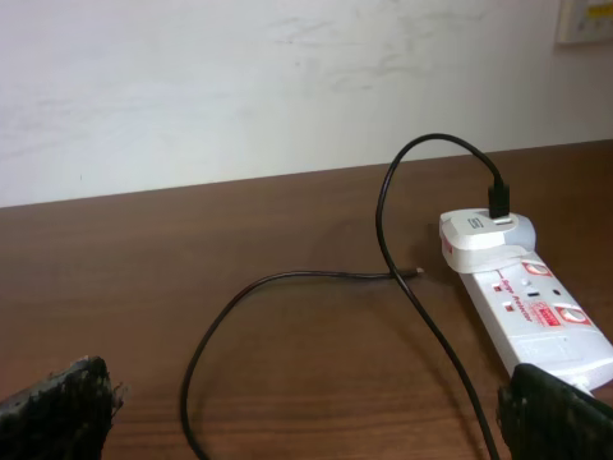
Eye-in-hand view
How far off is point (521, 179) from whoever took this picture? Use cm. Number only. Answer: 53.0
Along the viewing direction, how far away is point (151, 421)? Use cm. Number only. Answer: 28.7
Would point (216, 422) be more than 10 cm from the camera in this shot? Reply YES or NO. Answer: YES.
